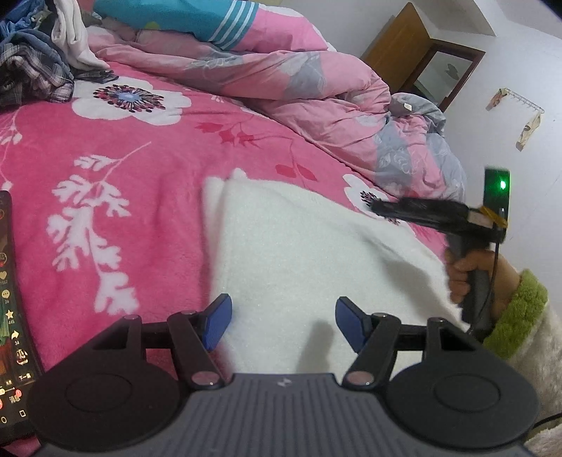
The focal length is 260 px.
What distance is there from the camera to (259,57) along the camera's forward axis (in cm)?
52.9

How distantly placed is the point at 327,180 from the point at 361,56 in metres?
2.381

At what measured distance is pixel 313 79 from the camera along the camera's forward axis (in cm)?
64.3

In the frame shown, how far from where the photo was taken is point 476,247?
0.689ft

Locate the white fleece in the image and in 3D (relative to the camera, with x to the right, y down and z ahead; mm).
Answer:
[298, 253], at (13, 10, 219)

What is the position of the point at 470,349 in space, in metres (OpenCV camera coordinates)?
(0.063, 0.036, 0.066)

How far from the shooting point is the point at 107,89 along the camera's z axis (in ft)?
1.065

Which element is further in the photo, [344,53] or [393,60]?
[393,60]

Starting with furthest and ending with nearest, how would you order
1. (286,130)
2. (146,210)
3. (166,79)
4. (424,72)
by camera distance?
1. (424,72)
2. (286,130)
3. (166,79)
4. (146,210)

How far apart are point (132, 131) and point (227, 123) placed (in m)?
0.230

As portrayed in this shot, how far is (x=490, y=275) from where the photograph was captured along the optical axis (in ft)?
0.662

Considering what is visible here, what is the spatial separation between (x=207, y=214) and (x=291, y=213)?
8.2 cm

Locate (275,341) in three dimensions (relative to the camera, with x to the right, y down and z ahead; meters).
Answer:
(-0.004, 0.060, 0.150)

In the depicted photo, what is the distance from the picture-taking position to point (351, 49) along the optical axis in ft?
6.635

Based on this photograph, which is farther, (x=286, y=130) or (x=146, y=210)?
(x=286, y=130)

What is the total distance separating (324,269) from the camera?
0.223 metres

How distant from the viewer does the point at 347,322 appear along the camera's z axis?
0.124 metres

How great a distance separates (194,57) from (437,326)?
2.241ft
